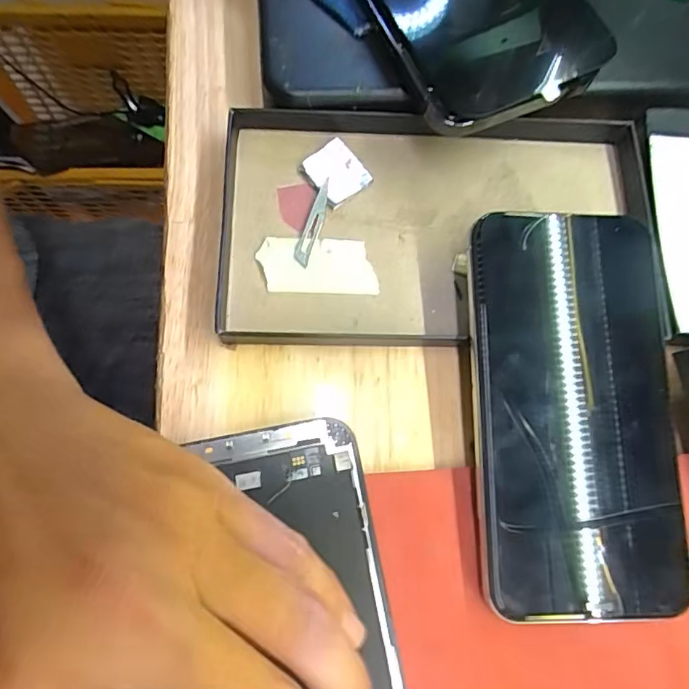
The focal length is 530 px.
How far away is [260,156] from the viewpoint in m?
0.229

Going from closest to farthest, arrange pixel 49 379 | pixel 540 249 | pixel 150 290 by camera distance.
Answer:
pixel 49 379
pixel 540 249
pixel 150 290

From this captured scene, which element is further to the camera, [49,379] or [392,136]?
[392,136]

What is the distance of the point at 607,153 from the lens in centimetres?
23.0

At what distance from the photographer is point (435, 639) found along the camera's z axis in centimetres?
17.4

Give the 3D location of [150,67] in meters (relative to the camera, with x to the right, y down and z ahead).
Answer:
(-0.264, -0.377, 0.727)

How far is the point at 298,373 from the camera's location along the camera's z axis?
20.3cm

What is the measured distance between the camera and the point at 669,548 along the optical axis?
172mm

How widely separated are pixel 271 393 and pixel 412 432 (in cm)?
5.5

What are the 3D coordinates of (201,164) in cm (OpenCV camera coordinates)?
(-6.1, -7.7, 22.8)

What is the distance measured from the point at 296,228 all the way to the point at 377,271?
0.038 m

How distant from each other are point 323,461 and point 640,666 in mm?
123

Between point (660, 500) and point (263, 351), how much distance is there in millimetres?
149

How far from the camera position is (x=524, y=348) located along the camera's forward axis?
0.182 m

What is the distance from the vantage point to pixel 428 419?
0.662ft

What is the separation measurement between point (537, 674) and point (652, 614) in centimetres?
4.2

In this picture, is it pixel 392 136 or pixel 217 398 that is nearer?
pixel 217 398

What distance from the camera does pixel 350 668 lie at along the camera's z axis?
141mm

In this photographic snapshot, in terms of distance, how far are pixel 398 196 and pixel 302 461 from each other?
0.381ft

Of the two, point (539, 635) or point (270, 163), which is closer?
point (539, 635)

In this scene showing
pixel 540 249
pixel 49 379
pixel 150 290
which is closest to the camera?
pixel 49 379

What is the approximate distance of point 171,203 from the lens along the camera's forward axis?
222mm

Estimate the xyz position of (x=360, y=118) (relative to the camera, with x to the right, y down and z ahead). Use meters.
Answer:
(0.007, -0.094, 0.221)
